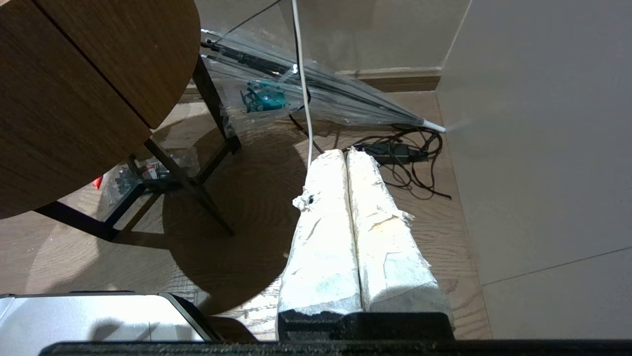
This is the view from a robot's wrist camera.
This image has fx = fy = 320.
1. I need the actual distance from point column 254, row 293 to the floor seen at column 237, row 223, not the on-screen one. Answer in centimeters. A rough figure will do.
About 16 cm.
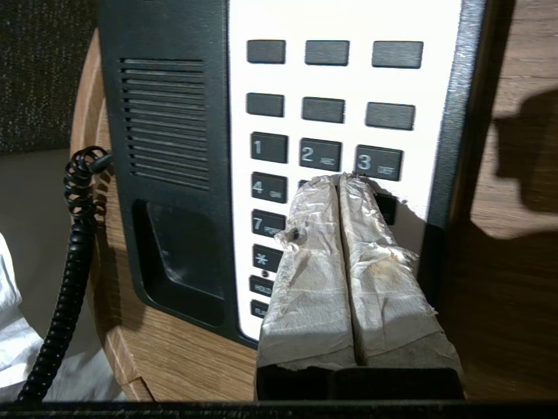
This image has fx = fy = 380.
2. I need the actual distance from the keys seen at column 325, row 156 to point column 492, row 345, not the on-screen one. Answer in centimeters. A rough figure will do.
About 10 cm.
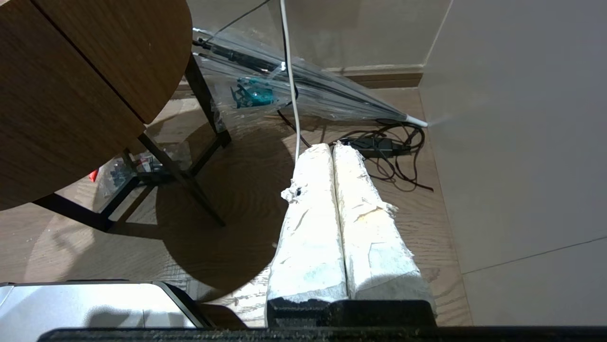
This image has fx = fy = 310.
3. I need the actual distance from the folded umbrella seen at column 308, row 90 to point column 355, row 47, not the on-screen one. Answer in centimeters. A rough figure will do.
About 16 cm.
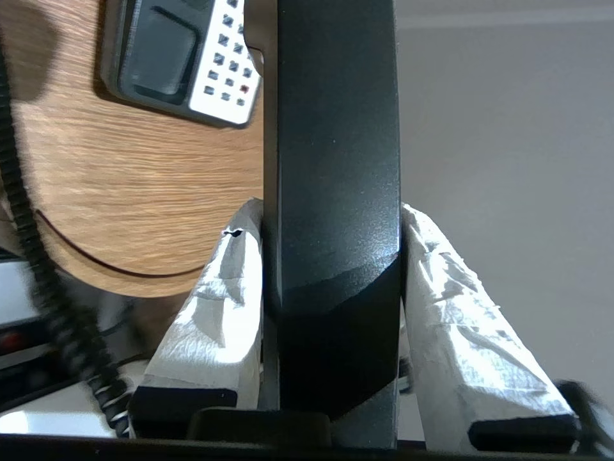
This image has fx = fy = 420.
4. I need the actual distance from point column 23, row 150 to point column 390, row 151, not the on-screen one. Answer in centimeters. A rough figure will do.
About 27 cm.
